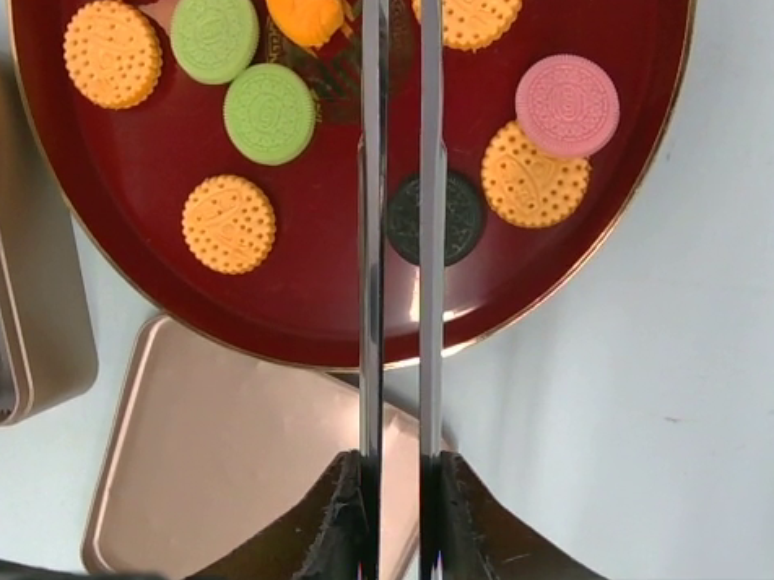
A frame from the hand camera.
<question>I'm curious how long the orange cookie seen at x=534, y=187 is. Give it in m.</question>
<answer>0.05 metres</answer>
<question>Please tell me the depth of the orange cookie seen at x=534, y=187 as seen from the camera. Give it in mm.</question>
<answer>282 millimetres</answer>
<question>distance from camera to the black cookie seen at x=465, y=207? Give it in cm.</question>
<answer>29 centimetres</answer>
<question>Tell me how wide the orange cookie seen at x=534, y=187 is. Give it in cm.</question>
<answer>3 centimetres</answer>
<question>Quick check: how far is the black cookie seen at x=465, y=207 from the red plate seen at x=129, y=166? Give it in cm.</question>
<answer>17 centimetres</answer>
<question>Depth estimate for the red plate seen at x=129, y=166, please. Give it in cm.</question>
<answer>32 centimetres</answer>
